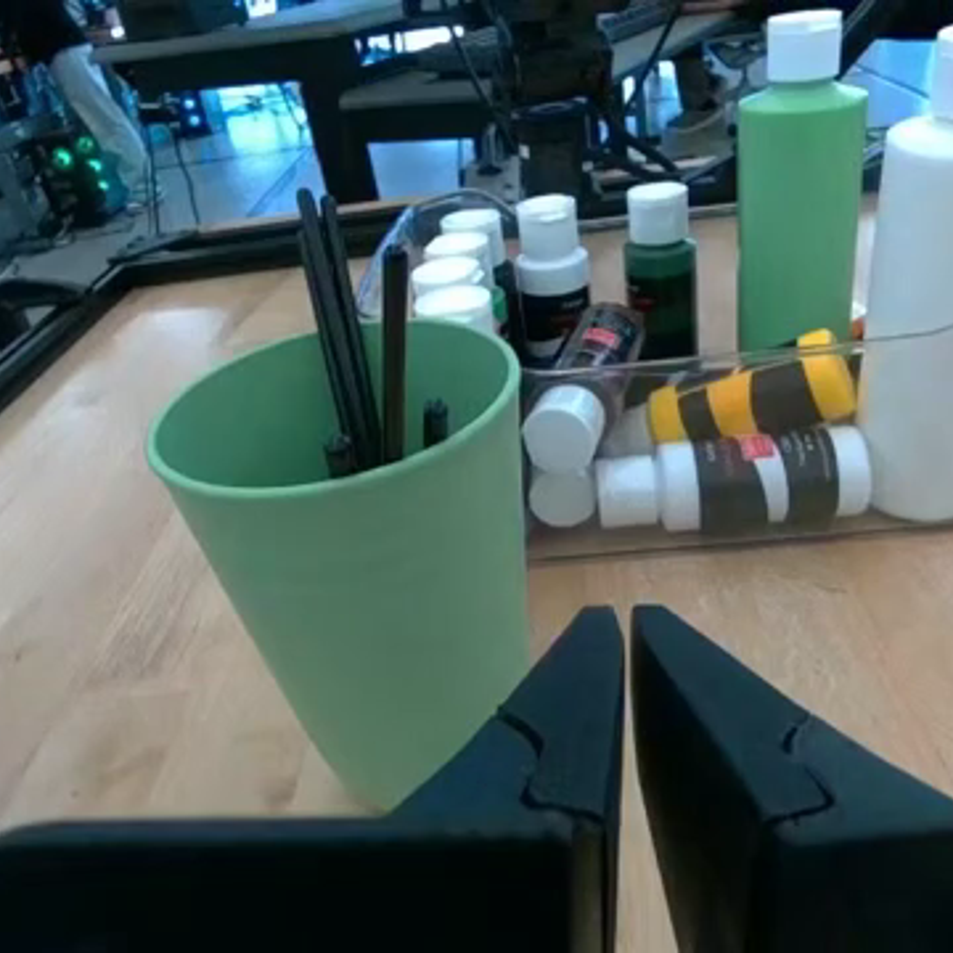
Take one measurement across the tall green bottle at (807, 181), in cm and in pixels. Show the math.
Physical size ≈ 5.1 cm
Opposite edges: (737, 181), (861, 181)
Apparent size = 861 − 737 = 124 px
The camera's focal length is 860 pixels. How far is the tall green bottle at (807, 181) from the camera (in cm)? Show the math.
Distance from the camera = focal length × physical size / apparent size = 860 × 5.1 / 124 = 35.4 cm
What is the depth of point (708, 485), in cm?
32.2
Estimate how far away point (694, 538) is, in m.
0.334
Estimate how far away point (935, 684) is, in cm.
26.2
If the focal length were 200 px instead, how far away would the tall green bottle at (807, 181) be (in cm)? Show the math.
Distance from the camera = focal length × physical size / apparent size = 200 × 5.1 / 124 = 8.2 cm
